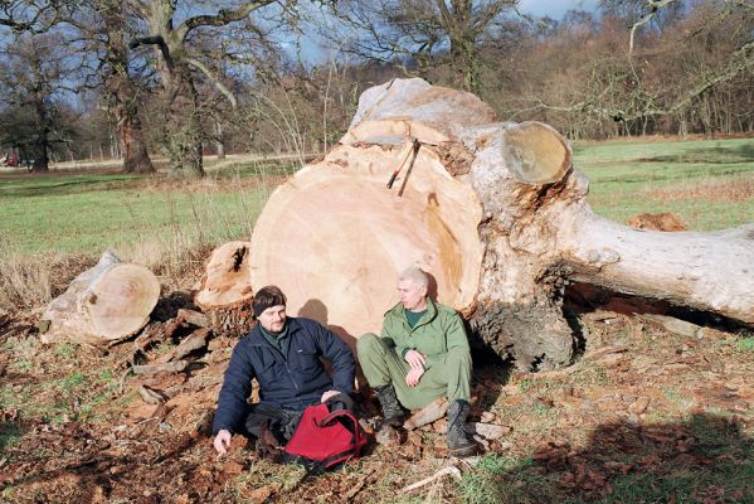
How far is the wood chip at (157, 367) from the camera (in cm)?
426.6
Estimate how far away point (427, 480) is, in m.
2.64
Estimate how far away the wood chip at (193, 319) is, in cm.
484.0
